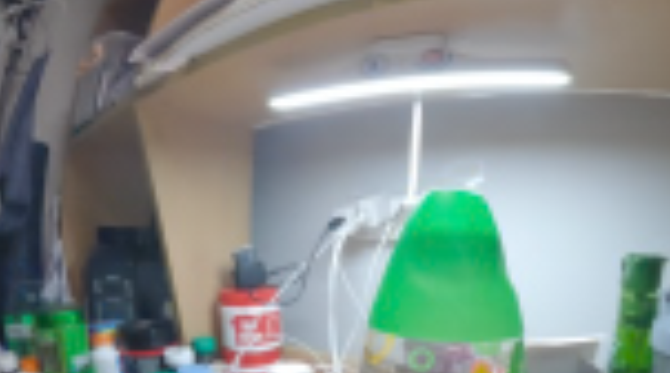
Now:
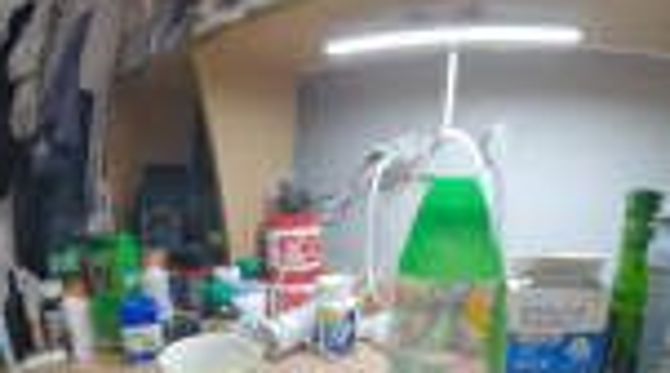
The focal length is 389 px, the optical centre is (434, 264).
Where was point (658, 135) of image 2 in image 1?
[649, 184]
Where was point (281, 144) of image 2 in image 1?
[235, 209]
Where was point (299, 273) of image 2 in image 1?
[257, 353]
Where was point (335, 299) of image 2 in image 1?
out of view
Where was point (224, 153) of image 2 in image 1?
[170, 221]
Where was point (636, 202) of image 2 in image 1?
[635, 270]
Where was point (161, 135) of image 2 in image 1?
[117, 193]
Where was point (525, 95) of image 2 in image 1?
[501, 148]
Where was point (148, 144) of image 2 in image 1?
[104, 202]
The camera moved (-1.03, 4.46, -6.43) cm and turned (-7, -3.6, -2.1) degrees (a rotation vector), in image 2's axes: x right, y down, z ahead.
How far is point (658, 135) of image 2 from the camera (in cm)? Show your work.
Match in image 1: (649, 184)
Lens distortion: too large to triangulate
Estimated depth: about 55.2 cm
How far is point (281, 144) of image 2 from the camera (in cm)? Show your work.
Match in image 1: (235, 209)
Lens distortion: too large to triangulate
Estimated depth: about 64.6 cm
